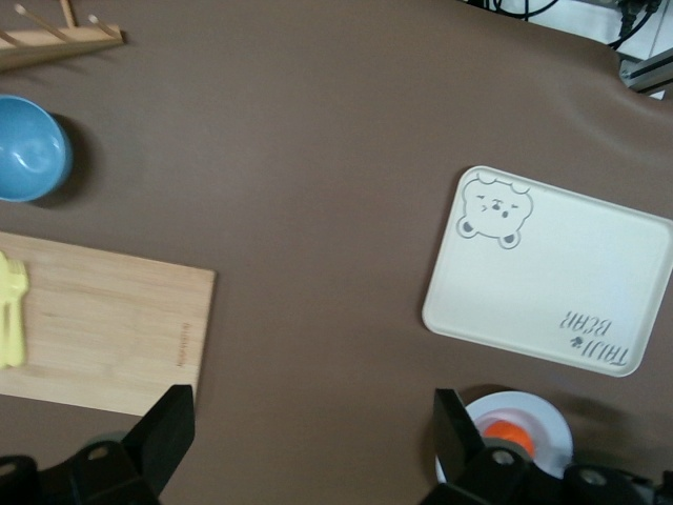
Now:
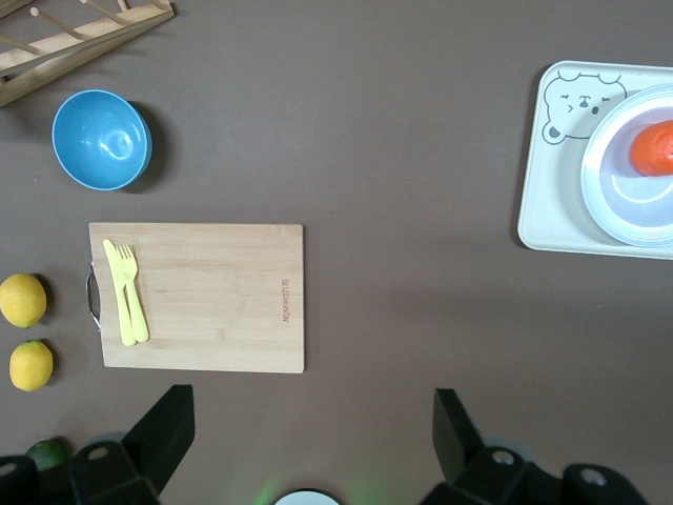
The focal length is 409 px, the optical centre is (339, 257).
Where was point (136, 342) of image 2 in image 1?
[7, 366]
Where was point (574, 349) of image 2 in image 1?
hidden
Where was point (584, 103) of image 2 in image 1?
[496, 206]
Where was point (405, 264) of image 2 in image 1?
[311, 327]
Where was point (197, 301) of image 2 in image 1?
[87, 331]
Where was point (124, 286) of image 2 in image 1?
[7, 303]
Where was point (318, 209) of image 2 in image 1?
[233, 259]
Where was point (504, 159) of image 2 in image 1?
[419, 243]
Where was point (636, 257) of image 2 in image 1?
[526, 354]
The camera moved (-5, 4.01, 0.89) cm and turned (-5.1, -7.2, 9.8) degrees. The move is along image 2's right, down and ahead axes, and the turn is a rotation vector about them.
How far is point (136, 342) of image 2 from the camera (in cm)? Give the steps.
Same point in image 1: (7, 366)
Lens distortion: small
Without the rotation = (7, 366) rotated by (5.1, 7.2, -9.8) degrees = (108, 365)
Parallax in x = 108 - 136 = -28 px
Pixels from centre = 108 - 339 = -231 px
Depth = (focal length × move right - pixels from centre × move ahead) / parallax = (409 × (-5) - (-231) × 0.89) / (-28) = (-2045 - (-205.59)) / (-28) = -1839.41 / (-28) = 65.7 cm
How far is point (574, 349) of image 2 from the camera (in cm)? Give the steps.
Same point in image 1: hidden, so can't triangulate
Estimated depth ≈ 64.1 cm
